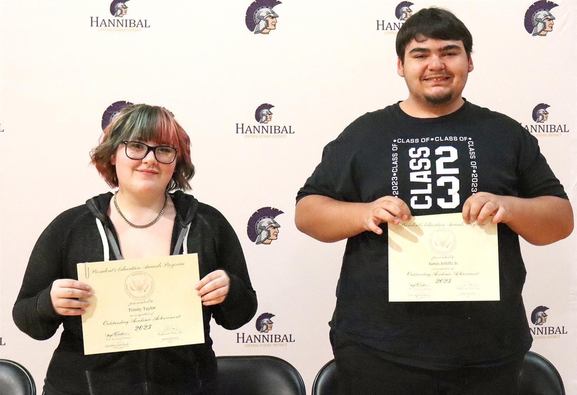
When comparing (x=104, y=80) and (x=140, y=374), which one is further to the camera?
(x=104, y=80)

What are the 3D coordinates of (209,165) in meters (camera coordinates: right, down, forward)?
(-0.42, -0.17, 2.89)

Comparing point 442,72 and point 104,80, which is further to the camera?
point 104,80

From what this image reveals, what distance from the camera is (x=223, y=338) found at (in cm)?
291

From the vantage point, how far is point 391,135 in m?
1.72

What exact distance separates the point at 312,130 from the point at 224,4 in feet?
2.65

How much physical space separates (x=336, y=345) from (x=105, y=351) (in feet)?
2.31

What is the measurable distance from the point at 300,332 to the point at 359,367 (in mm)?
1309

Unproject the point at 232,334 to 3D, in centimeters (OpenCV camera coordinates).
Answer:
(-30, 73, 292)

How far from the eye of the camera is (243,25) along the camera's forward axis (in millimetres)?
2871

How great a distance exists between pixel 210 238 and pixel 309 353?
1455mm

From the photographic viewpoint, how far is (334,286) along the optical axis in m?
2.94

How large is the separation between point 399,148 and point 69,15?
2.01 m

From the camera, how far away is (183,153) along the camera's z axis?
5.75 feet

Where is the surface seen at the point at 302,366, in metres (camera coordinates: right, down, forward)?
(0.08, 0.91, 2.95)

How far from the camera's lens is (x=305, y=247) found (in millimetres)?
2920

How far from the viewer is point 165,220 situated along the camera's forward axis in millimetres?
1747

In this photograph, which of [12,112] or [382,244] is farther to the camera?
[12,112]

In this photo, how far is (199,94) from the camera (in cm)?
287

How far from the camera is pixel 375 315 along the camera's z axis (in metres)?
1.65

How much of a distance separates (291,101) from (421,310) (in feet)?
5.17
